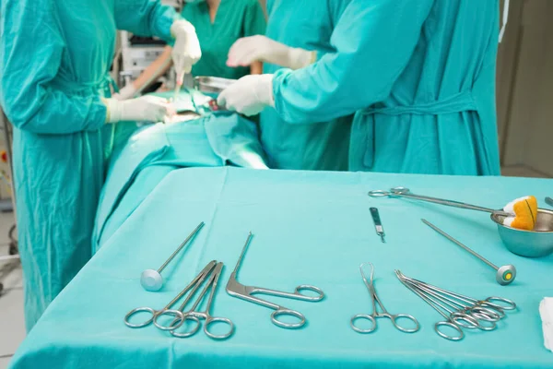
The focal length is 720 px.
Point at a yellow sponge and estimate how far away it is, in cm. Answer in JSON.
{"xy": [522, 213], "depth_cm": 108.4}
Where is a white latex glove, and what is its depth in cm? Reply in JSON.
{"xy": [267, 53], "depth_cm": 174.2}
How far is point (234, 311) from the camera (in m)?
0.941
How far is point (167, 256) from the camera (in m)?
1.071
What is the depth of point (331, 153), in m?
1.844
